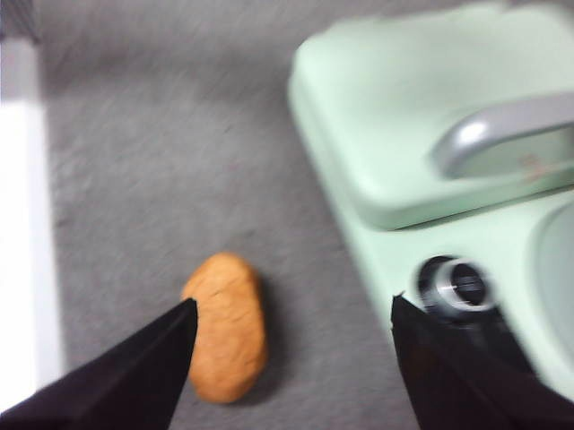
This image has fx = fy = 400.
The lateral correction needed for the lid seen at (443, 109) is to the right.
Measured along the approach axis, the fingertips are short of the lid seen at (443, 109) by 18.3 cm.
